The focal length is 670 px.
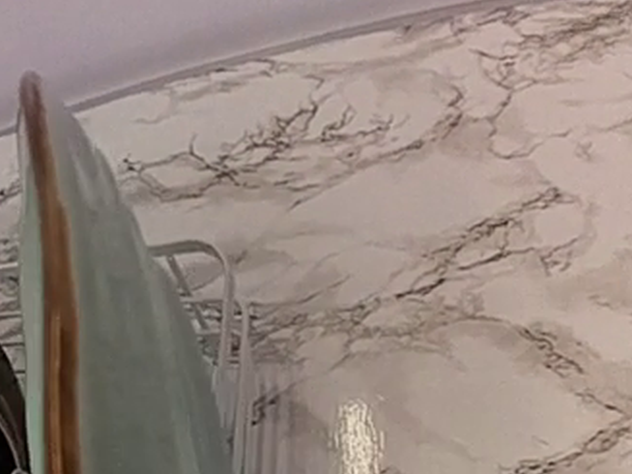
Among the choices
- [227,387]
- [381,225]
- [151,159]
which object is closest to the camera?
[227,387]

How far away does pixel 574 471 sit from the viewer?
0.311m

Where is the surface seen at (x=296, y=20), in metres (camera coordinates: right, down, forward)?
(-0.011, -0.172, 0.514)

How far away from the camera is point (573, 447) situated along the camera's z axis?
317mm

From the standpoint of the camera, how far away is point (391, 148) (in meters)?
0.440

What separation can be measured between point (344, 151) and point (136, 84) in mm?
197

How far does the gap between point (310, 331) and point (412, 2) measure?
285 millimetres

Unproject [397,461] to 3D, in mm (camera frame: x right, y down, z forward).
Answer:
(44, 114, 330)

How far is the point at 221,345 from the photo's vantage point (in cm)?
38.2

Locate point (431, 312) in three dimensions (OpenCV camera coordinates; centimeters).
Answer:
(6.6, 4.1, 37.3)

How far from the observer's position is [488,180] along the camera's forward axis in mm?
413

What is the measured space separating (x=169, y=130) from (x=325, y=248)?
16.6 centimetres

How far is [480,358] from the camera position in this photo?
353 millimetres

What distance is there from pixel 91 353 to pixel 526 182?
381 mm

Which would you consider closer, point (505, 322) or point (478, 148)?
point (505, 322)

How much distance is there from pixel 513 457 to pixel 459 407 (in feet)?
0.130

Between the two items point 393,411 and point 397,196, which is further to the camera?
point 397,196

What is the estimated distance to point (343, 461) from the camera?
0.335 metres

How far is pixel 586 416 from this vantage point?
0.325 meters

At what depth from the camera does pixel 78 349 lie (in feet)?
0.203

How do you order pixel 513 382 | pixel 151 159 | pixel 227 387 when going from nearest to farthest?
pixel 513 382 → pixel 227 387 → pixel 151 159

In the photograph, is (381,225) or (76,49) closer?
(381,225)

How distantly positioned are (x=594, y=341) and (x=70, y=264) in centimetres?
33.7
